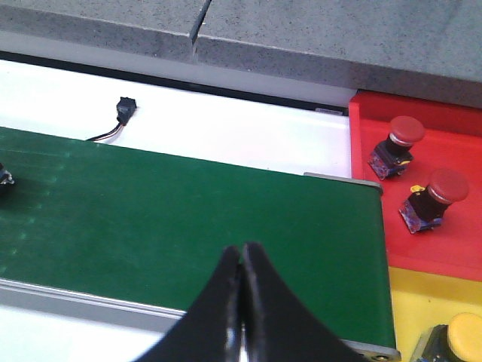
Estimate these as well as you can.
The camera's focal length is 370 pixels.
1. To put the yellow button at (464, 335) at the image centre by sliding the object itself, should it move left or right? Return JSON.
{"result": "left"}
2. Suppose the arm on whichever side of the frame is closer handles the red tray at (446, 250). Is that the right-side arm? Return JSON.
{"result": "yes"}
